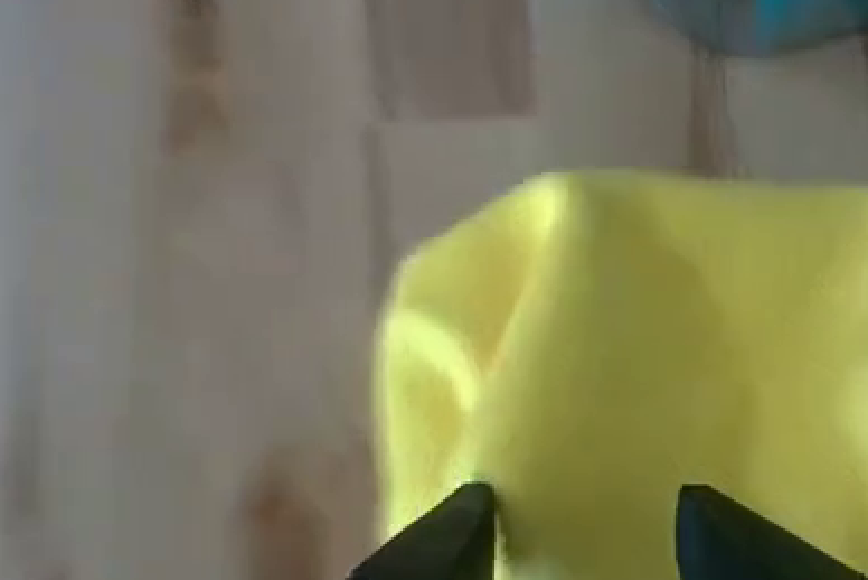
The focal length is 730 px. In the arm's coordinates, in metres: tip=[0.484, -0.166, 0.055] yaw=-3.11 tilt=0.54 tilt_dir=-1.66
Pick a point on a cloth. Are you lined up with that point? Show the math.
Cloth: at (578, 413)
Spot straight below the gripper: (589, 523)
Offset right in the picture ~ -0.001 m
Offset up in the picture ~ 0.018 m
Picture right, in the arm's axes = (cos(yaw), sin(yaw)) = (cos(-3.11), sin(-3.11)) = (-1.000, -0.032)
Picture up, in the arm's axes = (-sin(yaw), cos(yaw)) = (0.032, -1.000)
Move = offset right * picture right + offset up * picture up = -0.001 * (-1.000, -0.032) + 0.018 * (0.032, -1.000) = (0.002, -0.018) m
Goal = tip + move = (0.484, -0.166) + (0.002, -0.018) = (0.486, -0.184) m
Length of the move = sqrt(0.002**2 + (-0.018)**2) = 0.018 m
Lined up (within 0.02 m)? 0.018 < 0.02, so yes
